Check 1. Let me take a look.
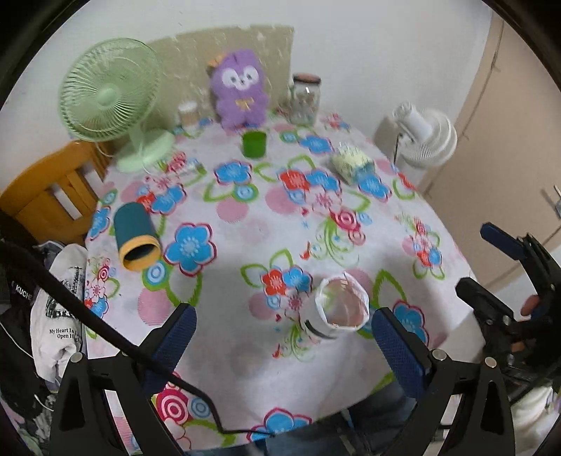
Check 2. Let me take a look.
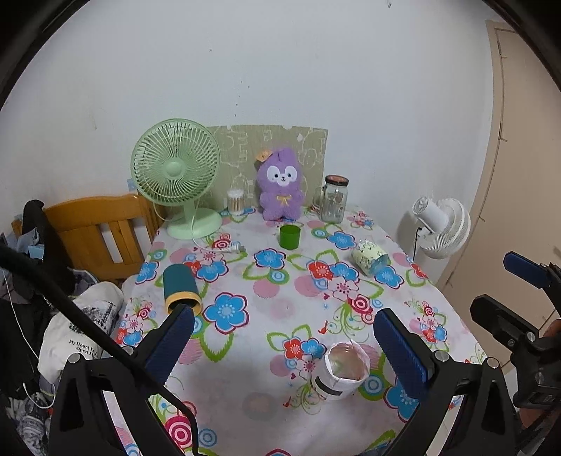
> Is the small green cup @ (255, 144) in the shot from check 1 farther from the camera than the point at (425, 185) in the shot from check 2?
no
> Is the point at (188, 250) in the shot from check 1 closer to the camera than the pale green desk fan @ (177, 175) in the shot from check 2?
yes
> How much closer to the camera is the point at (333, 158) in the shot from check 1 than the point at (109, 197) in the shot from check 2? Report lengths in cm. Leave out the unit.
16.5
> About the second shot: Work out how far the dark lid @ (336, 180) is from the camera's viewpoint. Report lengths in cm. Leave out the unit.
60.7
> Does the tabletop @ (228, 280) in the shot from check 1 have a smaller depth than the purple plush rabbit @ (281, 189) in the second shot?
yes
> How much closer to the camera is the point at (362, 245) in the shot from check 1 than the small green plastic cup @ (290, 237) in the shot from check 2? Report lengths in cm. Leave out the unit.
19.4
